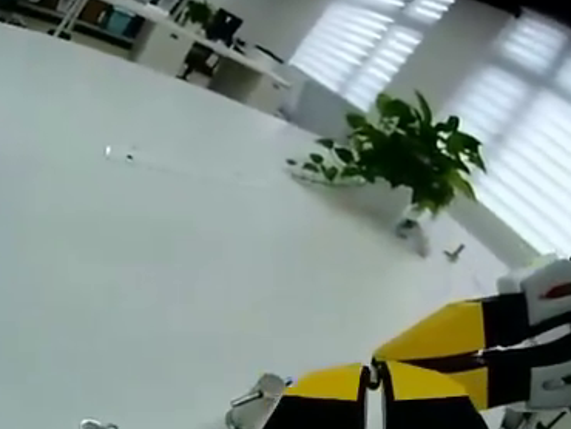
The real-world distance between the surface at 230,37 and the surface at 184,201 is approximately 3578 millimetres.
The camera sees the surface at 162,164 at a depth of 488 millimetres.
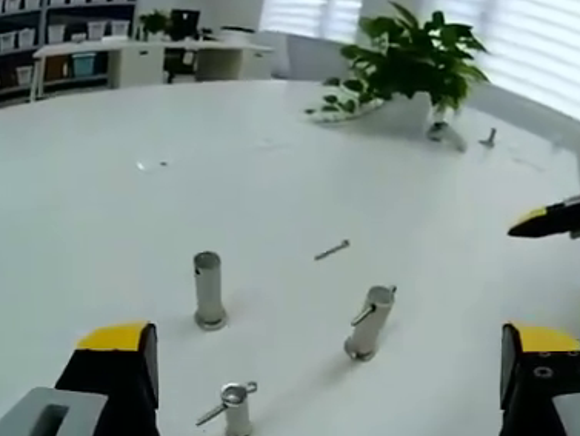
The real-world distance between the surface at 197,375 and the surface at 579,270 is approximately 539 millimetres.
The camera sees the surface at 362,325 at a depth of 221 millimetres.
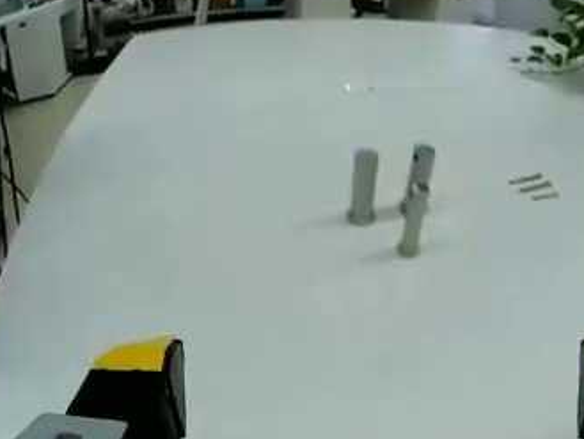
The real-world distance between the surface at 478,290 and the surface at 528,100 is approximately 494 millimetres.
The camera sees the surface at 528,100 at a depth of 562 millimetres.
